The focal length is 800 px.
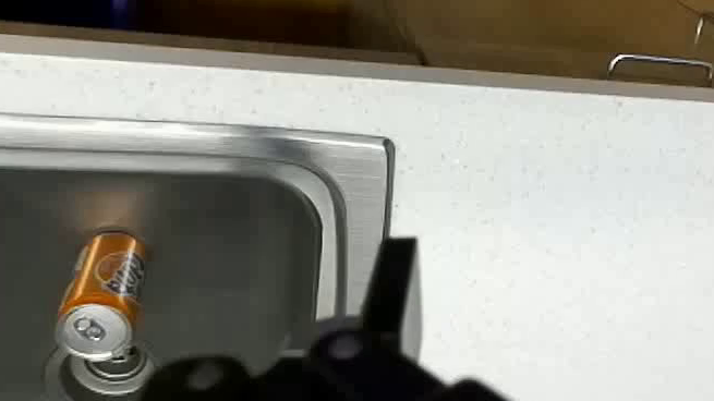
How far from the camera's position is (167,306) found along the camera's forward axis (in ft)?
2.55

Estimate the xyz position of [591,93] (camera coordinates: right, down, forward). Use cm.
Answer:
(17.4, -8.0, 57.2)

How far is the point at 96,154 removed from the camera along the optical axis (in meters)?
0.56

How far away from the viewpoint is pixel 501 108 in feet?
1.86

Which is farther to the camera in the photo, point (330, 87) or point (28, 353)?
point (28, 353)

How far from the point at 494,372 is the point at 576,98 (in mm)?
256

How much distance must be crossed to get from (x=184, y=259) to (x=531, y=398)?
336 millimetres

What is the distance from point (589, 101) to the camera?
22.48 inches

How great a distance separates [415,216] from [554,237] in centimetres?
11.6

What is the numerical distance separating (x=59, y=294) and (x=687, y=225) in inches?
21.76

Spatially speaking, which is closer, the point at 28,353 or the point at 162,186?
the point at 162,186

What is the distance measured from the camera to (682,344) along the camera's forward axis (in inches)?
27.22

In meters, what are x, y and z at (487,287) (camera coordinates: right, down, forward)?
(0.107, 0.071, 0.641)

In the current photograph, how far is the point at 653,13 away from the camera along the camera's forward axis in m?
1.00

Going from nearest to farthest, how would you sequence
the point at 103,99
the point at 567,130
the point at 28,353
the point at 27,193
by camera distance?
the point at 103,99
the point at 567,130
the point at 27,193
the point at 28,353

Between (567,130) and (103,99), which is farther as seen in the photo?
(567,130)

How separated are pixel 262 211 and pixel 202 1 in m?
0.73

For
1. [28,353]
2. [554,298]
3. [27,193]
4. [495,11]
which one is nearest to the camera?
[554,298]

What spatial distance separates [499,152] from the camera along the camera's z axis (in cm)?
58.5

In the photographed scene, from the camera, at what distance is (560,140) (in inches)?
22.97

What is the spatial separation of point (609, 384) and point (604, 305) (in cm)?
9.0

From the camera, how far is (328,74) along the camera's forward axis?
0.55 m

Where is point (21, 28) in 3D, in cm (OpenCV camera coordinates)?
(-22.7, -11.9, 58.7)
